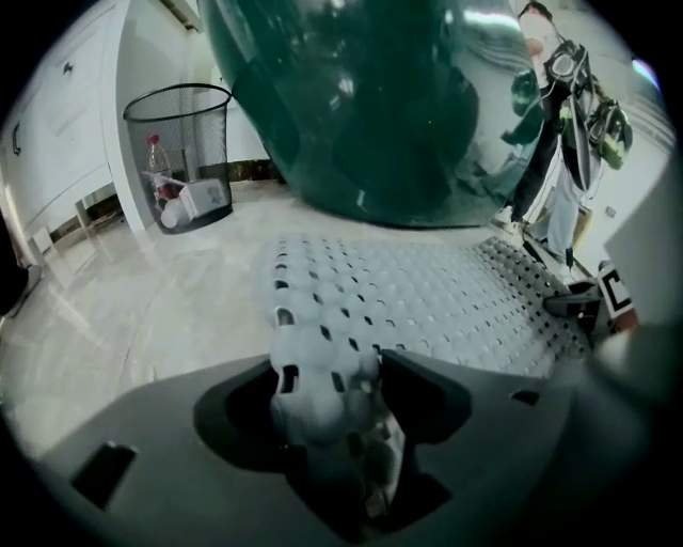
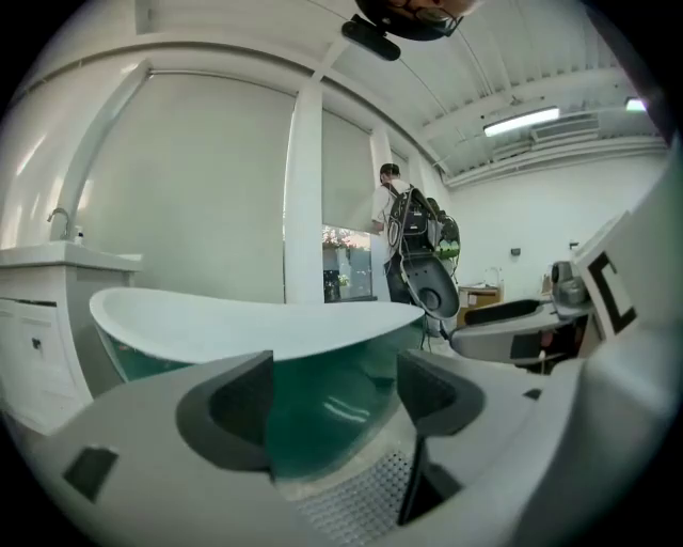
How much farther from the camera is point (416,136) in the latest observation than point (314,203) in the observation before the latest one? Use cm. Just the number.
129.5
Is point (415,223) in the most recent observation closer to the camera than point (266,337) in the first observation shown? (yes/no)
No.
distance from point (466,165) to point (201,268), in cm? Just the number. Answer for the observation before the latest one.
48.4
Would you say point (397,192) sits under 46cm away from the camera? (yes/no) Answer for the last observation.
No.
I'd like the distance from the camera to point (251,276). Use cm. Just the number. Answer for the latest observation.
88.6
